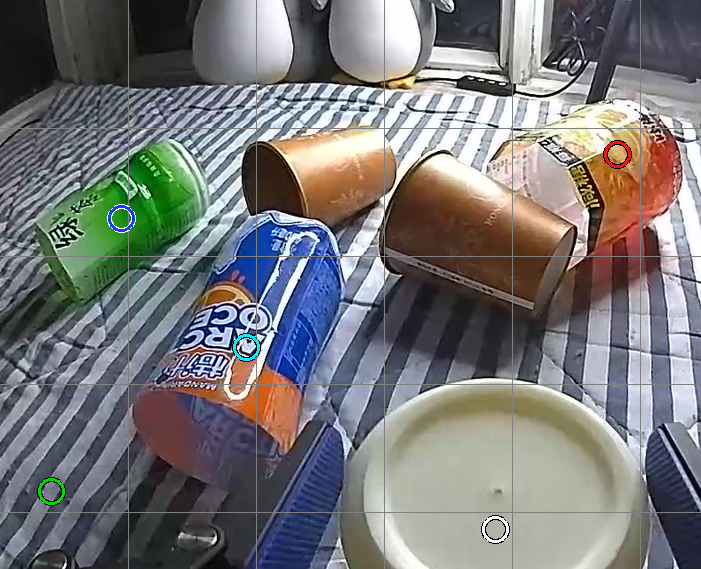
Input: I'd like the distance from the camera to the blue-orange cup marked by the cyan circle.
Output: Around 20.7 centimeters.
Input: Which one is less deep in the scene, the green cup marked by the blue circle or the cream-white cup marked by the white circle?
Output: The cream-white cup.
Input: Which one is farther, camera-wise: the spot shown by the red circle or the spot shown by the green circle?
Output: The spot shown by the red circle.
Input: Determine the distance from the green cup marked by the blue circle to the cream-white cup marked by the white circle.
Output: Around 31.1 centimeters.
